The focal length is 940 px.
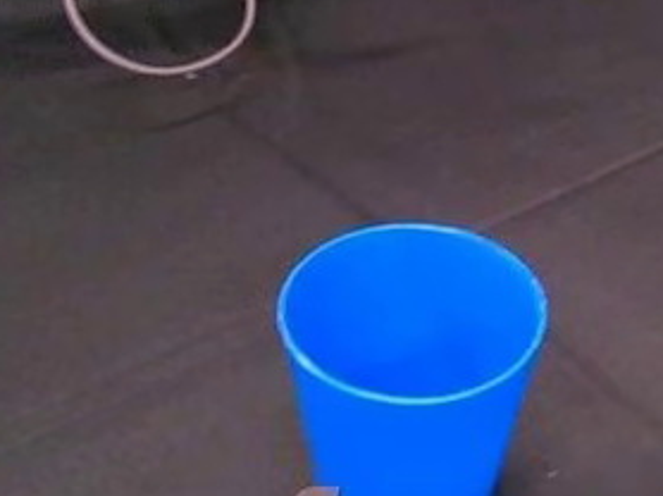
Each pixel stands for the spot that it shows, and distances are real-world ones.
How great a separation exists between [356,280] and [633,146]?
0.759 ft

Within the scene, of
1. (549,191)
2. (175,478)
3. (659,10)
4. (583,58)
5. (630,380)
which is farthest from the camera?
(659,10)

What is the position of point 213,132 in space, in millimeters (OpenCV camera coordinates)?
(-53, -54, 446)

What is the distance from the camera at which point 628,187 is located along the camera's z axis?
40.6 cm

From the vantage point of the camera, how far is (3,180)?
0.418m

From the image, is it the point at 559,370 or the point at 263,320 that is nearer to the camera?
the point at 559,370

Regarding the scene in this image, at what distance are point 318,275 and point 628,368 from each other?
13.4 centimetres

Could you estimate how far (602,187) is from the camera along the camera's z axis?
40.6 cm

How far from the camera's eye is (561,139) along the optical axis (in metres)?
0.439

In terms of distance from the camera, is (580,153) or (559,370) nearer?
(559,370)

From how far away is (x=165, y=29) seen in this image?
534mm

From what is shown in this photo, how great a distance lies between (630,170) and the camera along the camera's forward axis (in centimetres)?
41.7

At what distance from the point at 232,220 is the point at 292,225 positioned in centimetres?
2.4

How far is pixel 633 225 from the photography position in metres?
0.383

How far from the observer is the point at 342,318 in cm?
25.6

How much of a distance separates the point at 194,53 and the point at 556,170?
8.20 inches

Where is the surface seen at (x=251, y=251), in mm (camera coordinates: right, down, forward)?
(-30, 1, 376)
